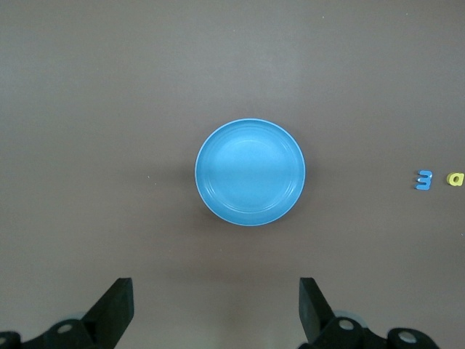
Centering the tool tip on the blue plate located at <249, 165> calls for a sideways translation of 1.5 inches to the right.
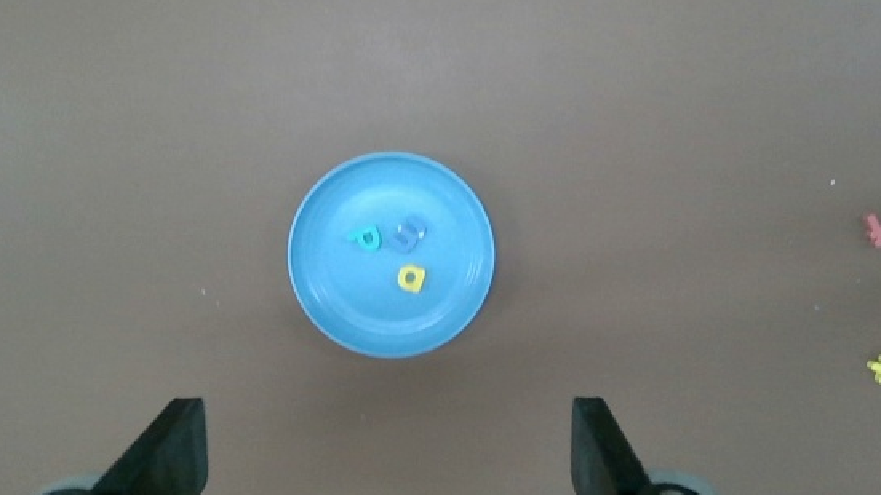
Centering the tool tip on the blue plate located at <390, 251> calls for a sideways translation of 1.2 inches to the left.
